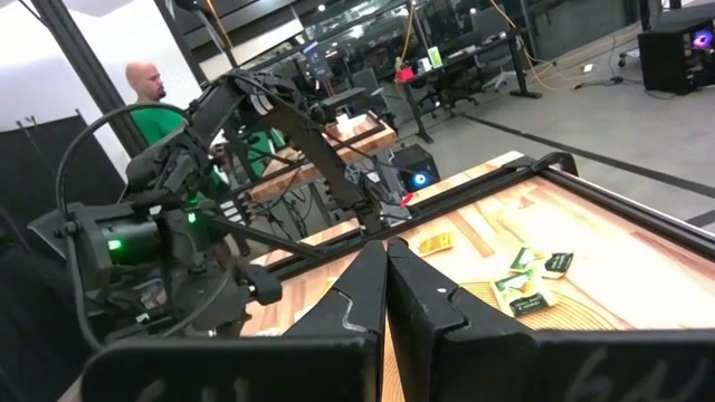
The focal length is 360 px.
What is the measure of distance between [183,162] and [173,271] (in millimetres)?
120

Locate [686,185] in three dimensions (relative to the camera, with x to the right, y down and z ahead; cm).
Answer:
(170.8, -6.0, 185.4)

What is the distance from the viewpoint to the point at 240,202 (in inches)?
75.53

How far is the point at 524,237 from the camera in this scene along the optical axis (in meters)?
0.598

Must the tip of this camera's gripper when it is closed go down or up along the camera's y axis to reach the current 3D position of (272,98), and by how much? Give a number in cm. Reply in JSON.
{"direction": "up", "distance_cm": 17.5}

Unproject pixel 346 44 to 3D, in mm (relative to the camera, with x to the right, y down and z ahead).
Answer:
(-106, -1931, 4561)

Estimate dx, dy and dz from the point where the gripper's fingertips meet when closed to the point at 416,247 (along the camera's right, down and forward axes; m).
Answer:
(0.108, 0.078, 0.600)

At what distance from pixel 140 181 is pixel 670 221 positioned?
653 mm

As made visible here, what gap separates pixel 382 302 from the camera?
73 millimetres

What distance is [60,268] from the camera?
95.20 inches

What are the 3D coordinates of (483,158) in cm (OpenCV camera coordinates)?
(114.5, -35.7, 325.7)

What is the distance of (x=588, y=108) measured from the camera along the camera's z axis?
130.74 inches

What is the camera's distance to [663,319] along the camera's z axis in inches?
14.77

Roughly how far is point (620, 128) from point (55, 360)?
4.325 m

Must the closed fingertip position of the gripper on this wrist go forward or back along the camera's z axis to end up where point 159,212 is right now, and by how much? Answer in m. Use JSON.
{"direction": "forward", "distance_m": 0.276}

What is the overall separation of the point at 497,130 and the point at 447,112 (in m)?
1.547

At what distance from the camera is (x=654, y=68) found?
2954 mm

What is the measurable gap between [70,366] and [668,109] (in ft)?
15.305

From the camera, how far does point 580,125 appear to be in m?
3.062

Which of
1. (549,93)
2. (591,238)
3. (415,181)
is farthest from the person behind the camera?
(549,93)

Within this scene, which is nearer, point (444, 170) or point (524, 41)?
point (444, 170)

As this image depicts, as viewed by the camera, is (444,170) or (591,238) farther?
(444,170)

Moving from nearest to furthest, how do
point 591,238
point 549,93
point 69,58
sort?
point 591,238, point 69,58, point 549,93

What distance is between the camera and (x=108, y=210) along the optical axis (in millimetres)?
358

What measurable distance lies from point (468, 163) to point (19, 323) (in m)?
3.489

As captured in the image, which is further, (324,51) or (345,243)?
(324,51)

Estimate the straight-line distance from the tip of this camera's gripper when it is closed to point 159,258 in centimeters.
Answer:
35.6
